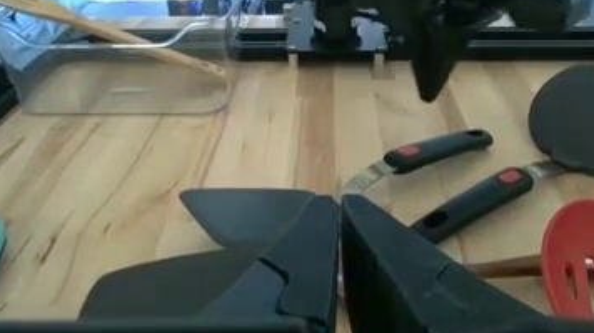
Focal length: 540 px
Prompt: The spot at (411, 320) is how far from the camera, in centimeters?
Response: The camera is 6.4 cm from the spot at (411, 320).

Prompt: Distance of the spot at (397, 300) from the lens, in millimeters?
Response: It's 69 mm away.

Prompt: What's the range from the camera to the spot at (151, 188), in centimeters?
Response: It's roughly 46.1 cm from the lens.

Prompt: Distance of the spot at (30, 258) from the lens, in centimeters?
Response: 39.3 cm from the camera.

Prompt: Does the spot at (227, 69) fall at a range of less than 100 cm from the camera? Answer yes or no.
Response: Yes.

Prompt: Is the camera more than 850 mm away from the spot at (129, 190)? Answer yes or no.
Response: No.

